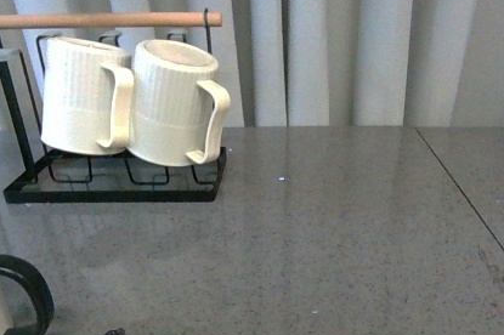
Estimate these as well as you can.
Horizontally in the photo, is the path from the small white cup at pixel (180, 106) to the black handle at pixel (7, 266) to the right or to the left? left
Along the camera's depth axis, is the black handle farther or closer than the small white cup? closer
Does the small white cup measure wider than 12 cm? Nope
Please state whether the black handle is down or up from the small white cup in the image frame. down
